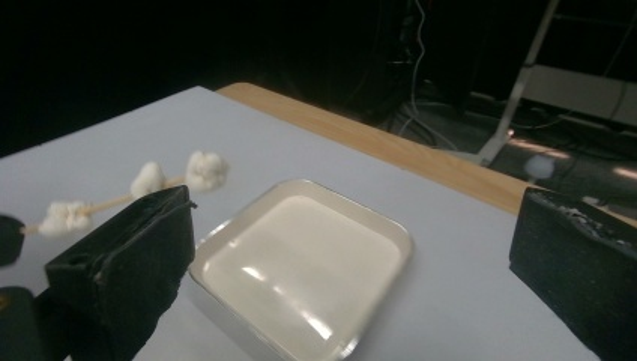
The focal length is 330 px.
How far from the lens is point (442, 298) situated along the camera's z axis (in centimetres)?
25.8

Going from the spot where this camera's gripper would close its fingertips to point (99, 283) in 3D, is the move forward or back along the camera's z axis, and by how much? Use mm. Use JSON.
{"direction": "back", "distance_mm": 58}

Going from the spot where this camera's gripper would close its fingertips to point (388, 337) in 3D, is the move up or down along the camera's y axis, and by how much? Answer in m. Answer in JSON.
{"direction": "down", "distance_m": 0.106}

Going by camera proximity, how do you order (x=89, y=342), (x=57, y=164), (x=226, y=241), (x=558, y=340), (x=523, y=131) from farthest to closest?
(x=523, y=131), (x=57, y=164), (x=226, y=241), (x=558, y=340), (x=89, y=342)

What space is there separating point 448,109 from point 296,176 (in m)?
1.768

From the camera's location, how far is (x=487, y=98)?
1777mm

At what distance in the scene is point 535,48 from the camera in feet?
4.348

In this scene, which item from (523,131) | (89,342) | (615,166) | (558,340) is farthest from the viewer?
(523,131)

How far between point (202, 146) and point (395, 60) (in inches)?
59.73

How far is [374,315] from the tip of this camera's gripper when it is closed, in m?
0.168

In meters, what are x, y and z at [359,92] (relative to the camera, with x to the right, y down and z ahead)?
(0.202, -0.424, 1.582)

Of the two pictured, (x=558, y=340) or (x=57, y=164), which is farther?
(x=57, y=164)

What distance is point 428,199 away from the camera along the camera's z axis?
351 millimetres

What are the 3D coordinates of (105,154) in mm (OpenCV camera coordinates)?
(-270, -33, 412)

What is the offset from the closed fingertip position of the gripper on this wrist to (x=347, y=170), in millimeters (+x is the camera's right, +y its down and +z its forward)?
(27, -18, 278)

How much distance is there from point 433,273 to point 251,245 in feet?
0.527

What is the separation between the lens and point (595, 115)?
1.368 meters

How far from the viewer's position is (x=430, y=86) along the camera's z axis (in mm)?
1848

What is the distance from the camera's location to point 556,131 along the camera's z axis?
170.4cm

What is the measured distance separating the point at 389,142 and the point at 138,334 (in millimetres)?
446

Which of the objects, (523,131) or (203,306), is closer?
(203,306)

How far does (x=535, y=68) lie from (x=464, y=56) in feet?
0.991

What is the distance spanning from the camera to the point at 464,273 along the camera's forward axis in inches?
10.89

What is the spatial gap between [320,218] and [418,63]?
171.1 centimetres

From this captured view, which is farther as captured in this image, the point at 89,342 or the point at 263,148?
the point at 263,148

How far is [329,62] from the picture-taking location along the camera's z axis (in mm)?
1521

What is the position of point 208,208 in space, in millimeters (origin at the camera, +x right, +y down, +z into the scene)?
(-113, 29, 337)
